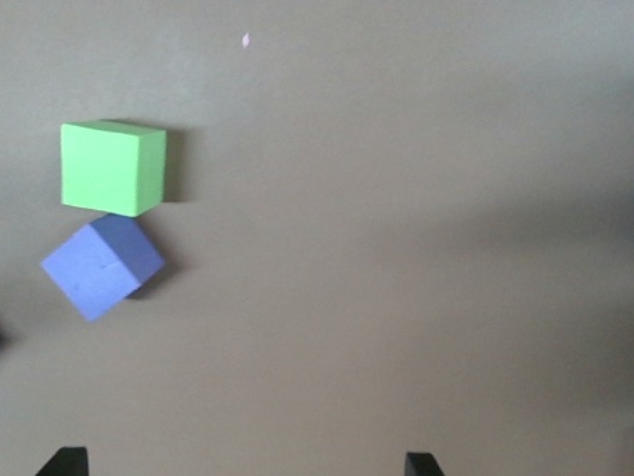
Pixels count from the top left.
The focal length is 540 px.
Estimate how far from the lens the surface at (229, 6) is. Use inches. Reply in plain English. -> In this image, the depth of the surface at (229, 6) is roughly 16.0 inches.
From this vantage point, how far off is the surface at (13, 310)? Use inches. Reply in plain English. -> Relative to the camera, the surface at (13, 310) sits at a depth of 19.3 inches.
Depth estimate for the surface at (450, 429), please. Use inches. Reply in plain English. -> The estimated depth of the surface at (450, 429) from the camera is 19.0 inches.
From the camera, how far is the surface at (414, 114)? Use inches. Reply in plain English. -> The z-distance from the camera to the surface at (414, 114) is 16.4 inches.
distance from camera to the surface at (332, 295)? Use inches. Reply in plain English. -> Relative to the camera, the surface at (332, 295) sits at a depth of 18.1 inches.
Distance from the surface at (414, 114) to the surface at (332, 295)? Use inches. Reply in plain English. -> The surface at (332, 295) and the surface at (414, 114) are 6.3 inches apart.
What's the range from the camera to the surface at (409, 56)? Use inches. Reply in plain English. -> From the viewpoint of this photo, the surface at (409, 56) is 16.0 inches away.
